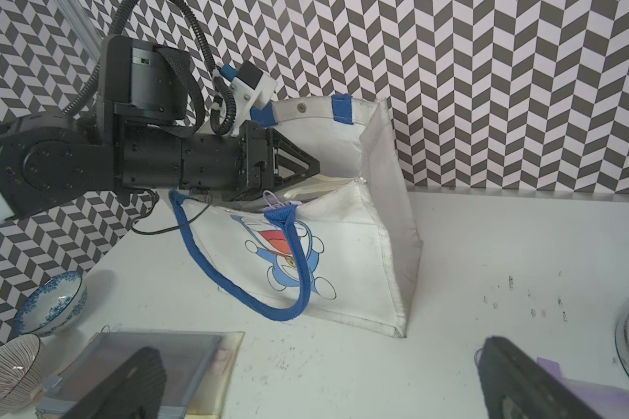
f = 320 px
As the picture shows it, must the cream canvas bag near (365, 258) be moved right or left so that it lines up with the unmoving gripper? Answer: left
Regarding the picture, is the cream canvas bag near (365, 258) down or up from the pencil pouch near (317, 186)? Answer: down
Would the fingertips move past the pencil pouch near (317, 186) with the gripper advancing 50 centimeters? Answer: yes
